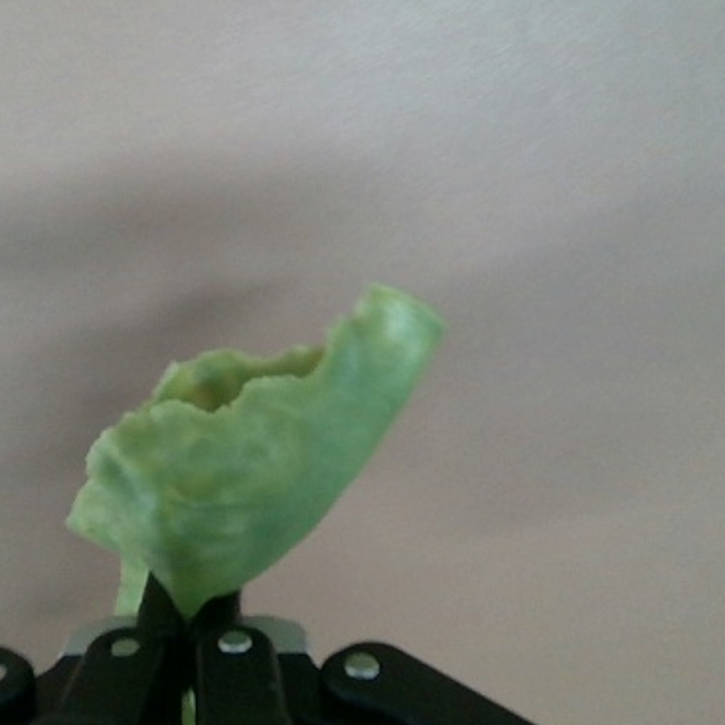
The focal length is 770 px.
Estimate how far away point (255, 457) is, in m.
0.138
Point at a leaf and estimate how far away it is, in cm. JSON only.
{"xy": [245, 465], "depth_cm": 13.8}
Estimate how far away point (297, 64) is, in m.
0.257
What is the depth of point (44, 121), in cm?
26.7
